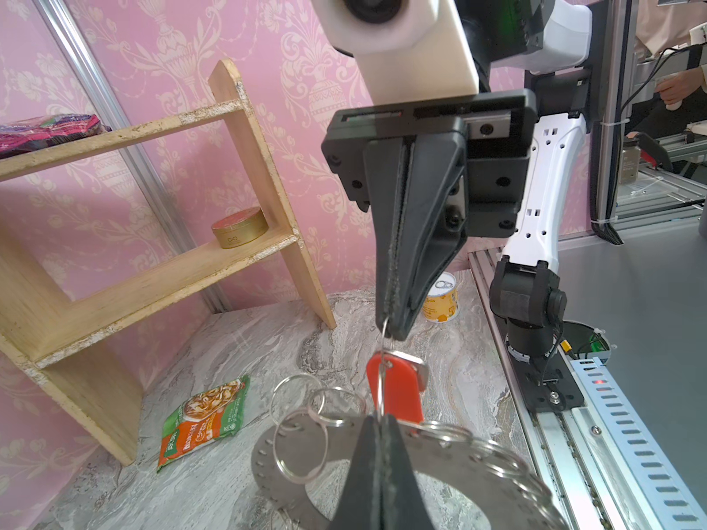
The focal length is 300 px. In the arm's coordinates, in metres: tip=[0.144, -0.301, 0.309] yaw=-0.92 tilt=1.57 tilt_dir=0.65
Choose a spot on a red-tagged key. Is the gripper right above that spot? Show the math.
Red-tagged key: pixel (394, 389)
Going straight down, the gripper lands: below the image
Error right in the image ≈ 0.003 m
Error up in the image ≈ 0.027 m
Image right, in the arm's axes = (cos(yaw), sin(yaw)) = (cos(-0.92), sin(-0.92)) = (0.606, -0.796)
Image up, in the arm's axes = (-sin(yaw), cos(yaw)) = (0.796, 0.606)
Move = error right × image right + error up × image up = 0.003 × (0.606, -0.796) + 0.027 × (0.796, 0.606) = (0.023, 0.014) m
Target = tip + move = (0.144, -0.301) + (0.023, 0.014) = (0.167, -0.287) m
Distance to move = √(0.023² + 0.014²) = 0.027 m
Lined up (within 0.02 m)? 0.027 ≥ 0.02, so no
